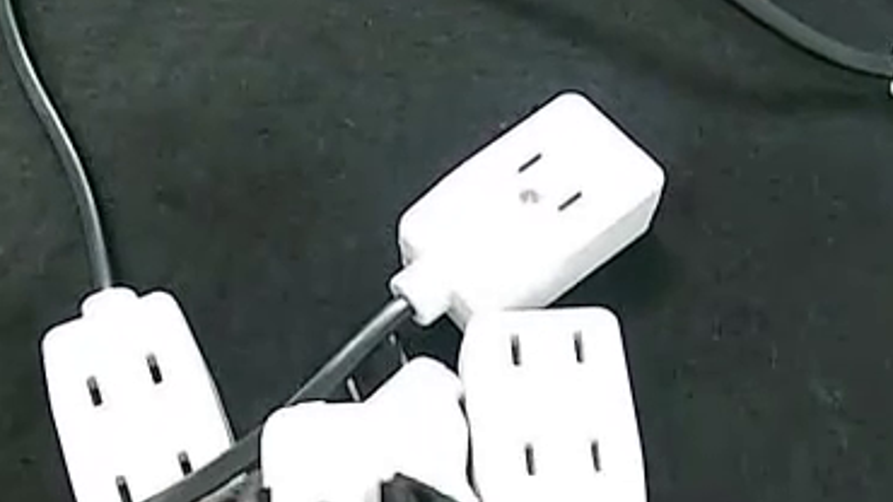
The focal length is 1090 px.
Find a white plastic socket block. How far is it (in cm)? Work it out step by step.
Position in the image: (558, 196)
Edges: (410, 304), (631, 141)
Span in the image = sqrt((631 - 410)^2 + (304 - 141)^2) = 275 px
Actual span: about 5.4 cm
Distance = focal length * actual span / span in the image = 1090 * 5.4 / 275 = 21.4 cm
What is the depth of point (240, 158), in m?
0.25
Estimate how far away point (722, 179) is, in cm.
23.6
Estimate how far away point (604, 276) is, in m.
0.23
